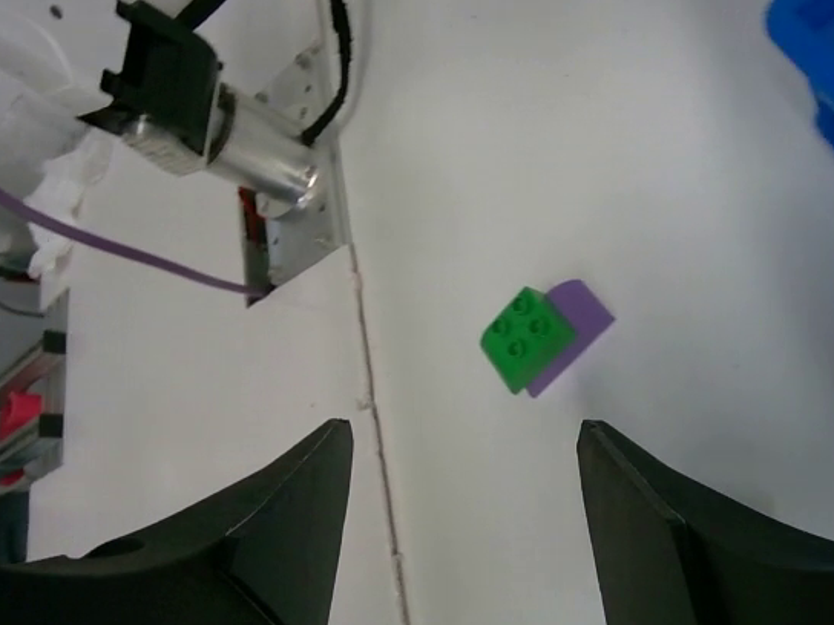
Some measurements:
How far off are the gripper fingertips from the blue tray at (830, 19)?
A. 12.6 cm
B. 20.0 cm
B
If the gripper were to line up with the green brick, would it shift left or right?
A. right
B. left
A
In the approach direction, what's the distance between the fingertips and the green brick?
A. 6.4 cm
B. 11.9 cm
B
